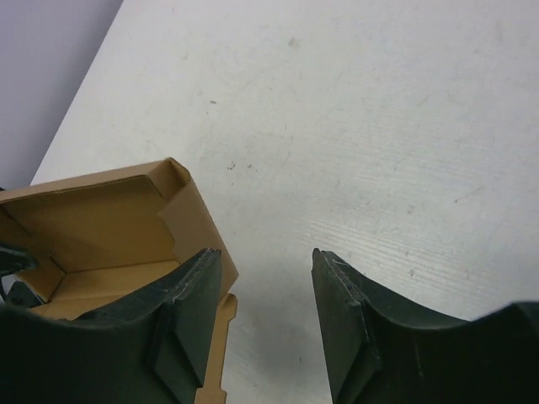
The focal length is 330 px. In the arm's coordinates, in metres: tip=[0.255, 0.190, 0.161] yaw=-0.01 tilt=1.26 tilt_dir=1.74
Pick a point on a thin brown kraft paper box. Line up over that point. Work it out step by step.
Thin brown kraft paper box: at (105, 233)
Spot straight below the gripper: (355, 279)
Offset right in the image ≈ -0.124 m
Offset up in the image ≈ 0.021 m
Image right, in the arm's axes = (cos(yaw), sin(yaw)) = (cos(-0.01), sin(-0.01)) = (1.000, -0.010)
Image up, in the arm's axes = (-sin(yaw), cos(yaw)) = (0.010, 1.000)
Move = offset right × image right + offset up × image up = -0.124 × (1.000, -0.010) + 0.021 × (0.010, 1.000) = (-0.124, 0.022) m
Target = tip + move = (0.255, 0.190) + (-0.124, 0.022) = (0.131, 0.212) m
Distance to move = √((-0.124)² + 0.022²) = 0.126 m
Lined up before moving (within 0.02 m)? 0.126 ≥ 0.02, so no
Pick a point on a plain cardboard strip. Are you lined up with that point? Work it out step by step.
Plain cardboard strip: at (217, 347)
Spot straight below the gripper: (355, 279)
Offset right in the image ≈ -0.044 m
Offset up in the image ≈ -0.046 m
Image right, in the arm's axes = (cos(yaw), sin(yaw)) = (cos(-0.01), sin(-0.01)) = (1.000, -0.010)
Image up, in the arm's axes = (-sin(yaw), cos(yaw)) = (0.010, 1.000)
Move = offset right × image right + offset up × image up = -0.044 × (1.000, -0.010) + (-0.046) × (0.010, 1.000) = (-0.044, -0.046) m
Target = tip + move = (0.255, 0.190) + (-0.044, -0.046) = (0.211, 0.144) m
Distance to move = √((-0.044)² + (-0.046)²) = 0.064 m
Lined up (within 0.02 m)? 0.064 ≥ 0.02, so no
